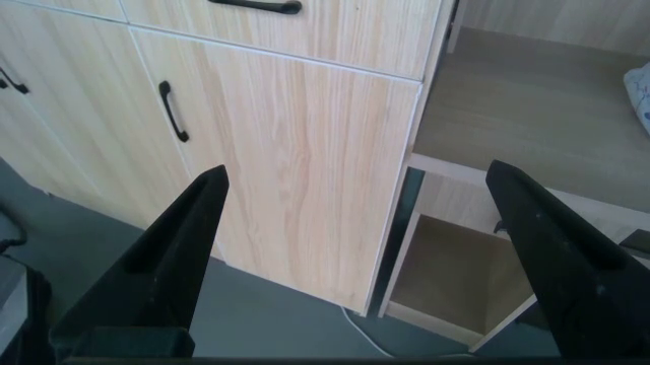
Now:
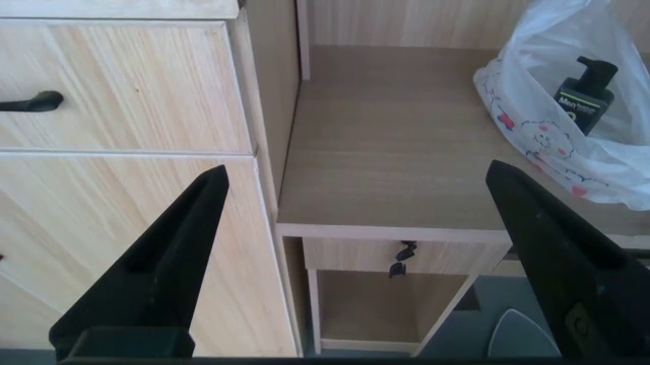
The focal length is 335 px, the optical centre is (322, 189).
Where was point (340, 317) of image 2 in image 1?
[412, 287]
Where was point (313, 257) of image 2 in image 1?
[425, 198]
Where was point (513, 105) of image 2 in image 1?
out of view
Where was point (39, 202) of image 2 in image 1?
[235, 96]
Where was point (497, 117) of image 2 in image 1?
[644, 113]
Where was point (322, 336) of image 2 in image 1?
[391, 297]
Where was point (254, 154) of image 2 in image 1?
[421, 81]
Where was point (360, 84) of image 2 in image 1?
[500, 65]
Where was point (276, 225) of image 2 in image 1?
[411, 154]
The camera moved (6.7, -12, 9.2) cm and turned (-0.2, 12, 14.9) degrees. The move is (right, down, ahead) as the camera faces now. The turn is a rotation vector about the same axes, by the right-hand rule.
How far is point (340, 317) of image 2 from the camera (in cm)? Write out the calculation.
Match in image 1: (412, 287)
Lens distortion: small
Without the rotation = (412, 287) rotated by (0.2, -12, -14.9) degrees = (361, 265)
Shift in y = 265 − 317 = -52 px
Pixels from centre = 265 − 189 = 76 px
Depth = (focal length × move down − pixels from centre × move ahead) ÷ shift = (335 × (-12) − 76 × 9.2) ÷ (-52) = (-4020 − 699.2) ÷ (-52) = -4719.2 ÷ (-52) = 90.8 cm
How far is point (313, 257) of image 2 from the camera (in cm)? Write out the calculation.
Match in image 1: (425, 198)
Lens distortion: small
Without the rotation = (425, 198) rotated by (0.2, -12, -14.9) degrees = (351, 180)
Shift in y = 180 − 257 = -77 px
Pixels from centre = 180 − 189 = -9 px
Depth = (focal length × move down − pixels from centre × move ahead) ÷ shift = (335 × (-12) − (-9) × 9.2) ÷ (-77) = (-4020 − (-82.8)) ÷ (-77) = -3937.2 ÷ (-77) = 51.1 cm
